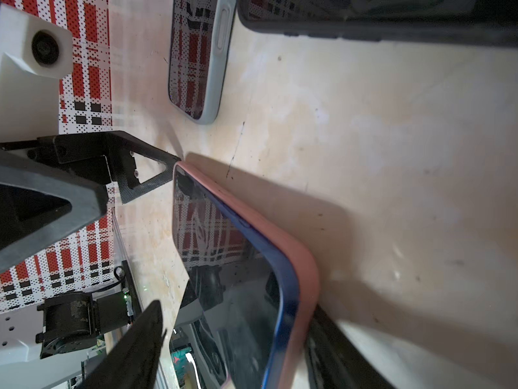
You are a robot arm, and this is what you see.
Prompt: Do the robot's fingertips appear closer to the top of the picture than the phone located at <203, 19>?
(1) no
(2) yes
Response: 1

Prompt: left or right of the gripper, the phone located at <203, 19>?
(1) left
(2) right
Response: 1

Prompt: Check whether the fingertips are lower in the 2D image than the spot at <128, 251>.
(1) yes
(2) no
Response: 1

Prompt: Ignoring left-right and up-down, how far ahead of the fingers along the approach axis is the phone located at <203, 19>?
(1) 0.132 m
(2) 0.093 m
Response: 2

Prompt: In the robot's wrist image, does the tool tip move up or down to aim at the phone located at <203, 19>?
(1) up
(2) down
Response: 1

